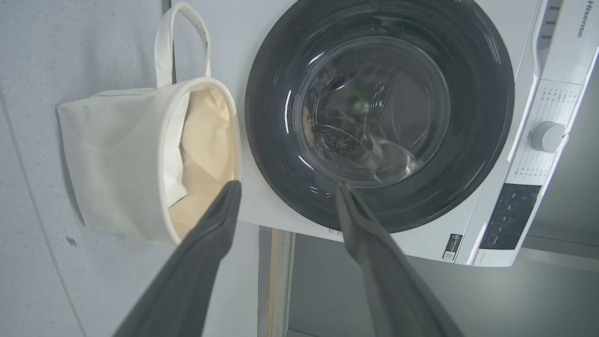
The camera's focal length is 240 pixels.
- Measure pixel (429, 102) to pixel (212, 19), straight line. Give it in mm. Return JSON.
- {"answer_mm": 494}
- Could you estimate how far pixel (419, 125) is from the camera? Give it in mm. Return JSON.
- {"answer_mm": 505}
- Tell me the distance from the camera to pixel (400, 163). Give it in mm. Return JSON.
- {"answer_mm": 531}
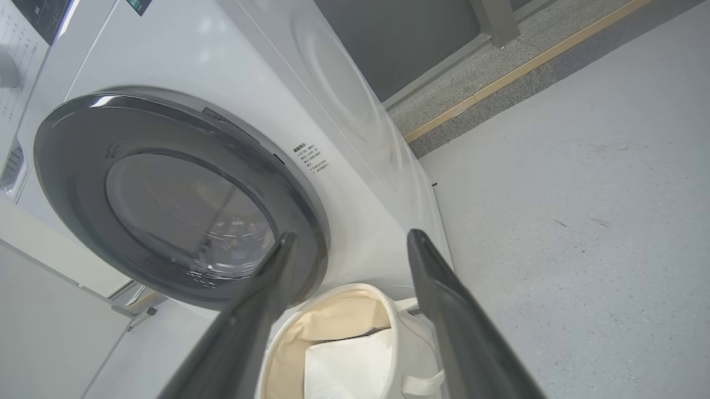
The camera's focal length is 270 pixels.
- Measure pixel (190, 98) to pixel (125, 46), straight line. Give it in mm. Return JSON.
- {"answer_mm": 89}
- Could you estimate how far pixel (190, 98) is from the camera? Give it in mm. Return JSON.
- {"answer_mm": 344}
- Tell me the distance from the camera to pixel (153, 102). Give it in mm. Return JSON.
- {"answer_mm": 317}
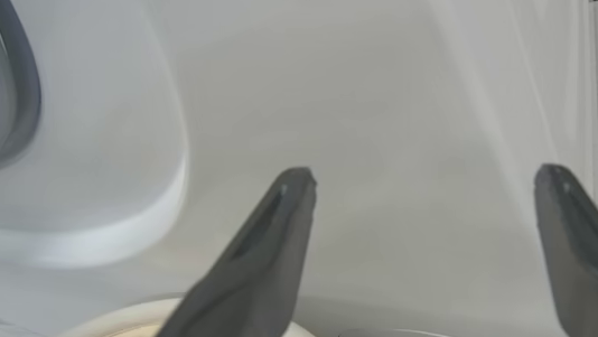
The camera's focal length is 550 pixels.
- Measure pixel (361, 183) to pixel (112, 71), straight line. Give it in mm. Return JSON.
- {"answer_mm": 107}
- Could you estimate how far pixel (147, 237) is from the camera? Give it in mm. Return JSON.
- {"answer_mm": 331}
- Tell me the distance from the camera to pixel (361, 183). Give it in mm. Return JSON.
- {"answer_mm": 215}
